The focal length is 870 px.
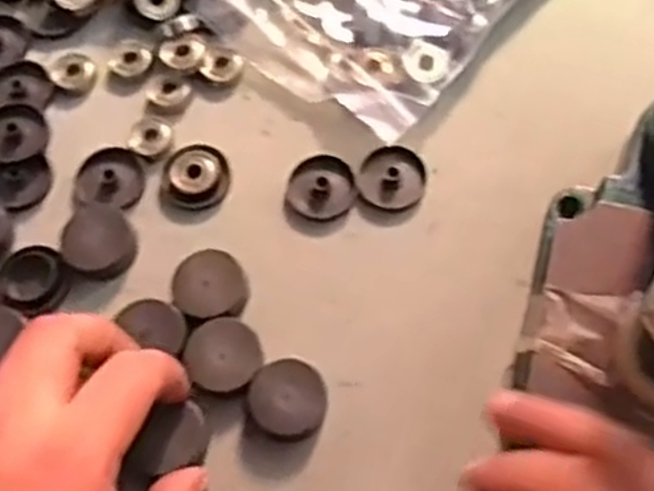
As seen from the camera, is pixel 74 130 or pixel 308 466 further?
pixel 74 130

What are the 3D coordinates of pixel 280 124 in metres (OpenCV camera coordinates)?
(-0.023, -0.061, 0.442)

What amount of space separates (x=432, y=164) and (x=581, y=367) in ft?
0.422

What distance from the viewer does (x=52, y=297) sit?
0.411m

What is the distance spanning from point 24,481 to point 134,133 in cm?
19.5

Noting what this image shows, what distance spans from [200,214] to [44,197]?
0.076 metres

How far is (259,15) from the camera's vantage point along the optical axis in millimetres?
456

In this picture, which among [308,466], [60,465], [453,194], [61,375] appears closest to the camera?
[60,465]

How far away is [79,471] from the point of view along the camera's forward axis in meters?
0.296

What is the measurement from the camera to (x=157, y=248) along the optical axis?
0.422 meters

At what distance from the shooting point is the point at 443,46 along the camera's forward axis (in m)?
0.431

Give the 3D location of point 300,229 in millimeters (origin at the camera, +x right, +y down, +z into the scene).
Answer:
(-12, -8, 418)

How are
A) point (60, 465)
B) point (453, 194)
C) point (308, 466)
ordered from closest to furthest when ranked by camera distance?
point (60, 465)
point (308, 466)
point (453, 194)

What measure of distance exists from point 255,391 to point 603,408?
0.143 meters

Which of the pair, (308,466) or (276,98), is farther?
(276,98)

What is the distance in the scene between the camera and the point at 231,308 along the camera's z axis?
1.303ft

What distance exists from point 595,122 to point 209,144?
0.190 meters

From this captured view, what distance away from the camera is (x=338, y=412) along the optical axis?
38.4 cm

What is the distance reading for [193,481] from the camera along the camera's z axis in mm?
362

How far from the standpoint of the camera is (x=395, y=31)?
16.79 inches

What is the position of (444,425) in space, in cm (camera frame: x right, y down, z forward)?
(5.0, 7.7, 37.3)

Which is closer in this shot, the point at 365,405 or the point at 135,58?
the point at 365,405
